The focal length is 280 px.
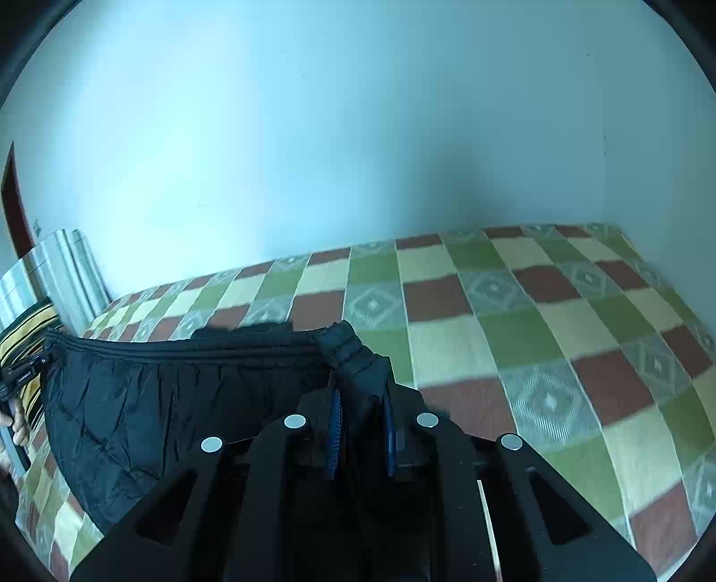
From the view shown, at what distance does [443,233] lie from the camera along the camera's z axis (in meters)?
0.568

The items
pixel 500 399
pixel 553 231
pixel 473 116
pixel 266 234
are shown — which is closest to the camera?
pixel 500 399

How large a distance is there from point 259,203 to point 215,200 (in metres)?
0.130

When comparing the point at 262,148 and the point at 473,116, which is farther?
the point at 262,148

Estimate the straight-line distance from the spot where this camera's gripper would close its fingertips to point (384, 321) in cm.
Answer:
25.8

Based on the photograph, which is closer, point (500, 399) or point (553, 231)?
point (500, 399)

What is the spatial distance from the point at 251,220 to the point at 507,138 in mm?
617

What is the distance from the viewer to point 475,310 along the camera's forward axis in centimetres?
36.3

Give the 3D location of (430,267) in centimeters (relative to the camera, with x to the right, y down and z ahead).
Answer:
(11.9, -5.9, 46.9)

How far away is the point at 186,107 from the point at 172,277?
516 millimetres

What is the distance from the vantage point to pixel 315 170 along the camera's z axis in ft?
1.764

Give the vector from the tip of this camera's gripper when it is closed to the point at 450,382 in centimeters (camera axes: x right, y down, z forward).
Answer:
(9.6, 5.3, 15.4)

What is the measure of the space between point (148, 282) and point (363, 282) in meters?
0.797

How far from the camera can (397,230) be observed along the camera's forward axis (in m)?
0.595

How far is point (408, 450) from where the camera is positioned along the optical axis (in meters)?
0.070

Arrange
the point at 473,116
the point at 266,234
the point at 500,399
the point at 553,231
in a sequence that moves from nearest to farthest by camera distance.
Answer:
the point at 500,399, the point at 473,116, the point at 553,231, the point at 266,234

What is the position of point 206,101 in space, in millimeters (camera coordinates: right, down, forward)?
(-368, -472, 444)

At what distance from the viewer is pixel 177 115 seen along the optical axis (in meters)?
0.457

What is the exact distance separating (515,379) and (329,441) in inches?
10.44

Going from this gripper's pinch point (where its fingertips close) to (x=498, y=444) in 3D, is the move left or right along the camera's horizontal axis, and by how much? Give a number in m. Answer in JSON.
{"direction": "right", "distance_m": 0.038}

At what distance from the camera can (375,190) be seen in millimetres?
553

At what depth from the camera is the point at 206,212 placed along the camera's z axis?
604mm

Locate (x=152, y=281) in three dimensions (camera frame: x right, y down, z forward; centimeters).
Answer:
(-71.8, -6.6, 74.3)

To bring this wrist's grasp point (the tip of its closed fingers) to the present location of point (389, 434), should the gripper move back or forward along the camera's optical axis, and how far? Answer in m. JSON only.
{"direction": "back", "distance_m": 0.053}

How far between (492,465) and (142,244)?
3.238 feet

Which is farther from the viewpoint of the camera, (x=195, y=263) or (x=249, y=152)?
(x=195, y=263)

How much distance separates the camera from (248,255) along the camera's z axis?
2.173 ft
